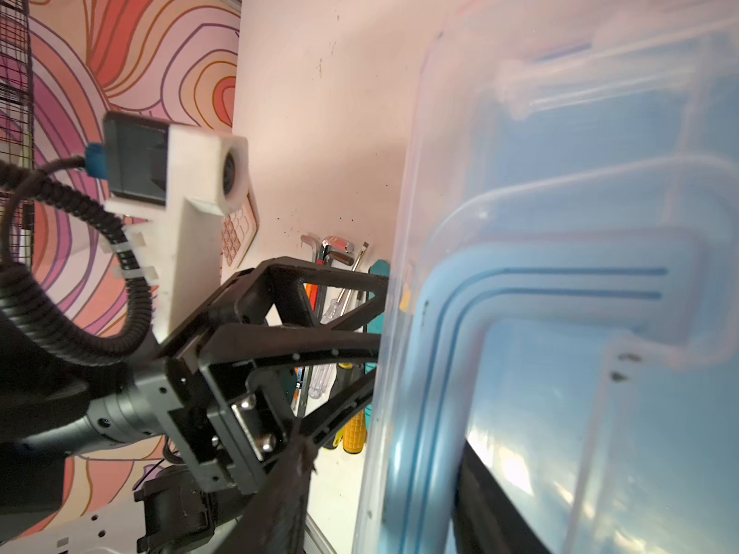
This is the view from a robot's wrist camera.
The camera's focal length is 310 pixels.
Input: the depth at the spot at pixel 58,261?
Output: 0.52 meters, roughly.
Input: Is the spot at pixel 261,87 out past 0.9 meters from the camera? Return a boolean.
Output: False
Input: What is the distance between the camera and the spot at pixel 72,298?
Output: Looks like 0.54 meters.
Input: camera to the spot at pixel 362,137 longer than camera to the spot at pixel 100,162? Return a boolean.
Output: True
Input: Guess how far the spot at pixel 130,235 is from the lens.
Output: 0.13 meters.
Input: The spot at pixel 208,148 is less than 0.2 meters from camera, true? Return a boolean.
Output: True
